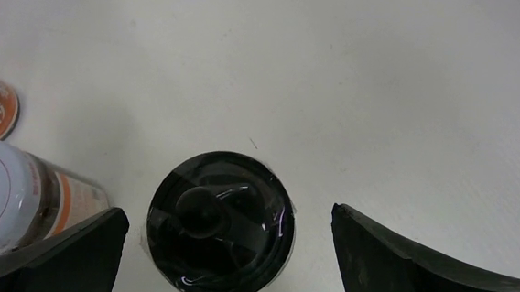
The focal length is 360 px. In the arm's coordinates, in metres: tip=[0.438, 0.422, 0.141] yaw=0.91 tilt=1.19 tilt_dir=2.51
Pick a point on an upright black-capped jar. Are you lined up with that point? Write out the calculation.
Upright black-capped jar: at (221, 224)
Where the gripper would land if lowered vertically: (228, 214)
Gap right in the picture ≈ -0.001 m
Gap up in the picture ≈ -0.006 m
Picture right, in the arm's axes = (cos(yaw), sin(yaw)) = (cos(0.91), sin(0.91)) = (0.614, 0.790)
Picture up, in the arm's axes = (-sin(yaw), cos(yaw)) = (-0.790, 0.614)
Move = gap right × picture right + gap up × picture up = -0.001 × (0.614, 0.790) + (-0.006) × (-0.790, 0.614) = (0.004, -0.004) m
Target = tip + move = (0.438, 0.422) + (0.004, -0.004) = (0.442, 0.418) m
Length of the move = √(0.004² + (-0.004)²) = 0.006 m
Lined up (within 0.02 m)? 0.006 < 0.02, so yes
